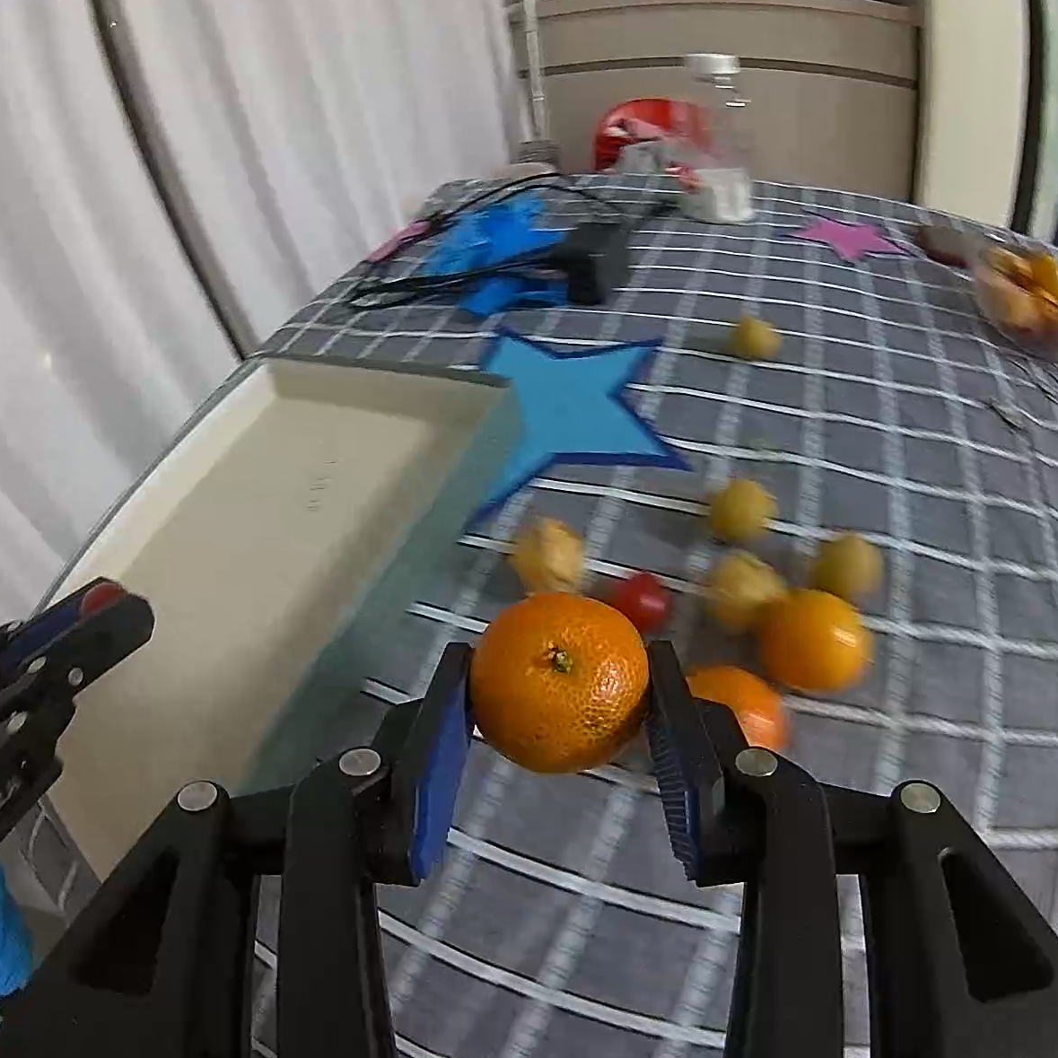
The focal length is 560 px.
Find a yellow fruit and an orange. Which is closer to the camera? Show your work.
Yellow fruit: at (740, 588), depth ≈ 18.2 cm
Orange: at (561, 664), depth ≈ 10.0 cm
Comparison: 10.0 < 18.2
Closer to the camera: orange
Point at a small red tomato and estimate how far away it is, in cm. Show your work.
Location: (641, 596)
Edge pixels: (621, 581), (665, 619)
Span in the image = √((665 − 621)² + (619 − 581)²) = 58 px
Actual span ≈ 2.1 cm
Distance from the camera = focal length × actual span / span in the image = 560 × 2.1 / 58 = 20.3 cm
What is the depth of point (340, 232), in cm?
82.3
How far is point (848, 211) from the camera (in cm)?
43.9
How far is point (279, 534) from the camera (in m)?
0.261
